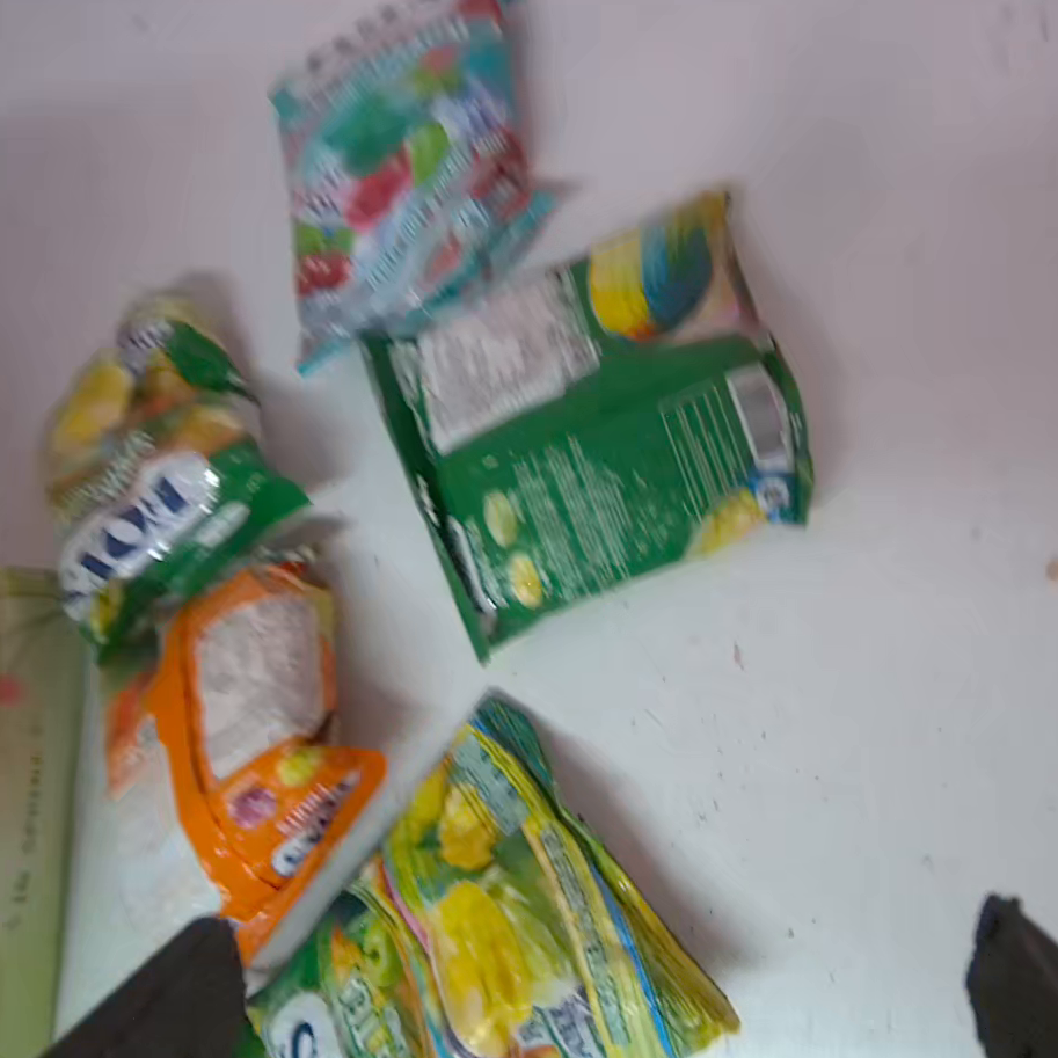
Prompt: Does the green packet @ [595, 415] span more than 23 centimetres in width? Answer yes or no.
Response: No

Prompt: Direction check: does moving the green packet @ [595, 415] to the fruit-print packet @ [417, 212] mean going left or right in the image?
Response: Left

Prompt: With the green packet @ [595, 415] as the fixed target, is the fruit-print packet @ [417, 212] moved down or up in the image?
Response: Down

